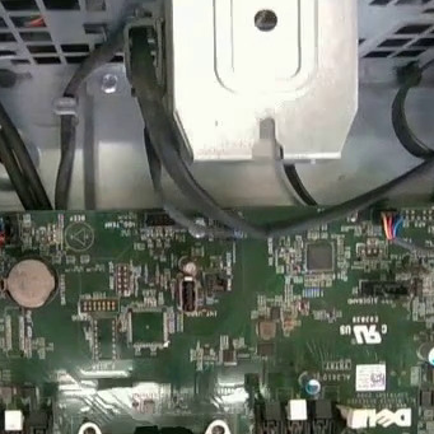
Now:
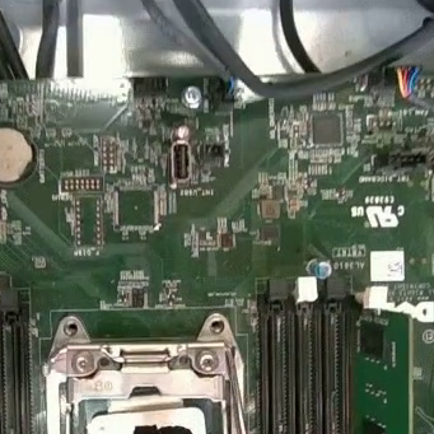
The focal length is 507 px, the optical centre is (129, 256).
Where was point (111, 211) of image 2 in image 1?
[125, 330]
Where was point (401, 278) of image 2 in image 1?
[382, 387]
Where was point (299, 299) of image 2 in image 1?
[291, 417]
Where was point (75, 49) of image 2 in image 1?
[92, 172]
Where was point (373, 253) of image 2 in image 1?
[358, 366]
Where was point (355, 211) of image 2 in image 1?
[343, 329]
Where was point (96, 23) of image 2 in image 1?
[110, 148]
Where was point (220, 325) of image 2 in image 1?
[221, 429]
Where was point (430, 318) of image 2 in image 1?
[407, 423]
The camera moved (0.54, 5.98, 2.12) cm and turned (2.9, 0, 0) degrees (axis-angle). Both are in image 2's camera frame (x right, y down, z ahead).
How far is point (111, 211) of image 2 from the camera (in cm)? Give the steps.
In image 1: (125, 330)
Lens distortion: small
With the camera's turn undone = (125, 330) rotated by (-2.9, 0, 0) degrees = (125, 356)
Shift in y = 356 - 211 = 145 px
Pixels from centre = 356 - 256 = 100 px
Depth = (focal length × move down - pixels from centre × move ahead) / shift = (507 × 5.98 - 100 × 2.12) / 145 = (3031.86 - 212) / 145 = 2819.86 / 145 = 19.4 cm
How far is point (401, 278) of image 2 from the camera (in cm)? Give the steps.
In image 1: (382, 387)
Lens distortion: small
With the camera's turn undone = (382, 387) rotated by (-2.9, 0, 0) degrees = (386, 415)
Shift in y = 415 - 278 = 137 px
Pixels from centre = 415 - 256 = 159 px
Depth = (focal length × move down - pixels from centre × move ahead) / shift = (507 × 5.98 - 159 × 2.12) / 137 = (3031.86 - 337.08) / 137 = 2694.78 / 137 = 19.7 cm
